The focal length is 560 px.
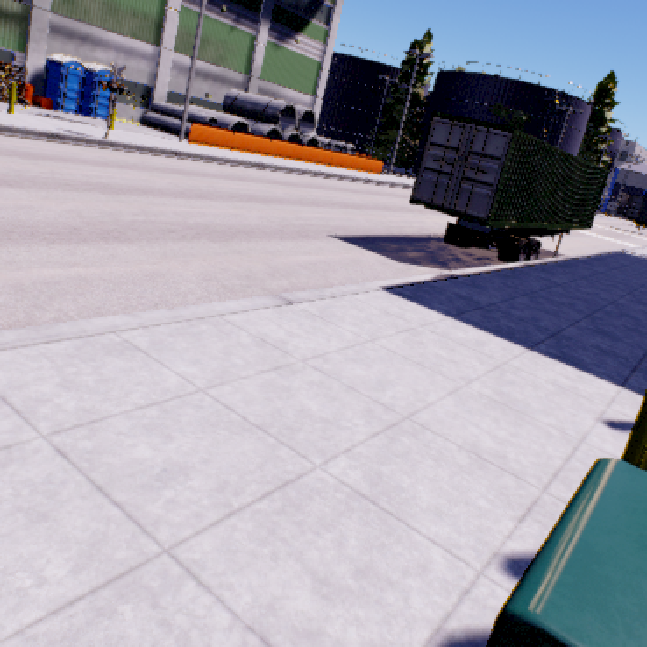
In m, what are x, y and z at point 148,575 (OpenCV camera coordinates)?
(-0.83, 1.19, 2.91)

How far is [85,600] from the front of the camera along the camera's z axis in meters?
2.72

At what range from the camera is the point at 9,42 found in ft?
96.2

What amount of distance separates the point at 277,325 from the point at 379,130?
62777 mm

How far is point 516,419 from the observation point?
5.46m

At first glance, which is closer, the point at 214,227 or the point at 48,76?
the point at 214,227

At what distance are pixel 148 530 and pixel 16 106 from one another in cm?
3137

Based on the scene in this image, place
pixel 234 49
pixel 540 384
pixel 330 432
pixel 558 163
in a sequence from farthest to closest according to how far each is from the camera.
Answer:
pixel 234 49, pixel 558 163, pixel 540 384, pixel 330 432

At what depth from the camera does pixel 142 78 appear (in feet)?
116

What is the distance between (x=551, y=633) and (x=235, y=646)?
1545 millimetres

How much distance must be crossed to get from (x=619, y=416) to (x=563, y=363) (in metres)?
1.44

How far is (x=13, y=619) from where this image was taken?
2.57 metres

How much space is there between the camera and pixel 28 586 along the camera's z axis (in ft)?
8.96

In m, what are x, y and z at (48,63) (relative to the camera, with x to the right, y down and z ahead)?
(-14.96, -14.32, 30.47)

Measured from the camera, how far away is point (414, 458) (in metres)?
4.41

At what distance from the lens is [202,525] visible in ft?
10.8

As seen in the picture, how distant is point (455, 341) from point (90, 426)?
478cm

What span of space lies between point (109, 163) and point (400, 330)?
44.7 feet

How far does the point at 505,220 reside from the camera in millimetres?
14137

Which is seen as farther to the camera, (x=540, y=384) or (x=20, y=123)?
(x=20, y=123)

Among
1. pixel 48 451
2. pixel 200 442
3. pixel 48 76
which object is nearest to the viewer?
pixel 48 451

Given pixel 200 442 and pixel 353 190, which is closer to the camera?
pixel 200 442

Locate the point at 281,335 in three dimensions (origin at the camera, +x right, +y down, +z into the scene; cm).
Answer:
(-44, 10, 622)
